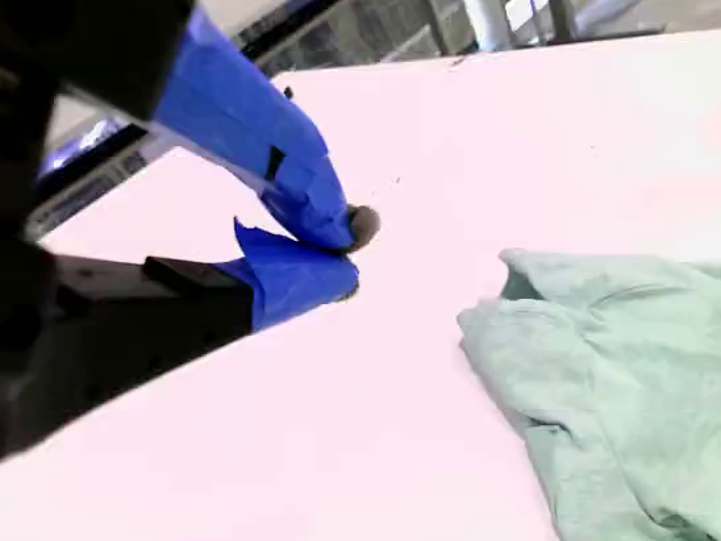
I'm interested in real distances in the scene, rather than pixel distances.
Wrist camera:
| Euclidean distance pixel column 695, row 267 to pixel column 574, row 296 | 0.046 m |
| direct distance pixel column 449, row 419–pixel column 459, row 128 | 0.254 m |
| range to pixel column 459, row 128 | 0.414 m |
